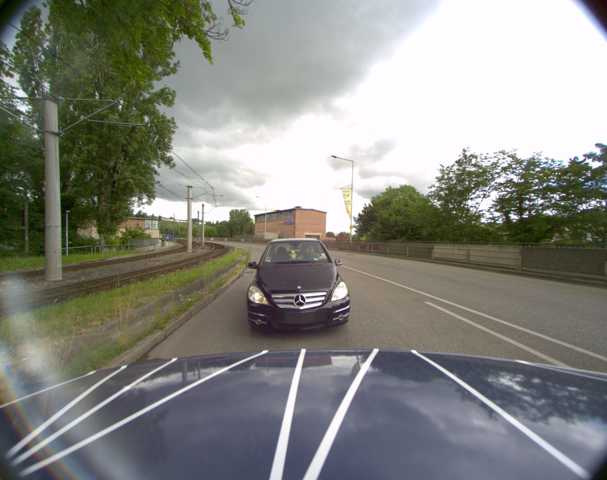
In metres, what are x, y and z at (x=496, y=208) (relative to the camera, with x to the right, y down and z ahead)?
(16.33, -2.63, 18.10)

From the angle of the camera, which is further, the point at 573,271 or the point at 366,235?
the point at 366,235

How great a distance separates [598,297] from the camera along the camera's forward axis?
547 cm

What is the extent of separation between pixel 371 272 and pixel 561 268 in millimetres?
6103

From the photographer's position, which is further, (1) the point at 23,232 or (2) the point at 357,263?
(1) the point at 23,232

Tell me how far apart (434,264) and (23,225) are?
31.5 meters

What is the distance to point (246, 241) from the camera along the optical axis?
179ft

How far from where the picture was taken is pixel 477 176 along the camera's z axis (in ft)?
52.7

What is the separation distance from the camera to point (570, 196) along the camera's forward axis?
12.0 meters

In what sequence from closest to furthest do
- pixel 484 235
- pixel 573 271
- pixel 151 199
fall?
pixel 573 271 < pixel 484 235 < pixel 151 199

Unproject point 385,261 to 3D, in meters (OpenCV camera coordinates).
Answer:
(5.38, 1.42, 14.06)

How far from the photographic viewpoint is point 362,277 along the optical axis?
29.3 ft

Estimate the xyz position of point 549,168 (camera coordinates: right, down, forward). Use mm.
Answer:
(15033, -4354, 13094)

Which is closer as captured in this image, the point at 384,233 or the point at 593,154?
the point at 593,154

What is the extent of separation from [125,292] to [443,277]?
1081 centimetres

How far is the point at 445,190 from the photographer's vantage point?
17.7 meters

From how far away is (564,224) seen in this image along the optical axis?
1349cm

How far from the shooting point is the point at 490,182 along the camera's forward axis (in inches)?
597

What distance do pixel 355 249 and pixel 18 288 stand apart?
793 inches

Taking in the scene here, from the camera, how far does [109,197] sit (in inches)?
827

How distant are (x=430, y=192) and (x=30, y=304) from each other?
23.3 meters

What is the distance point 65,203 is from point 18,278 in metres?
16.2

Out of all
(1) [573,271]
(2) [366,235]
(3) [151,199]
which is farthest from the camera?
(2) [366,235]
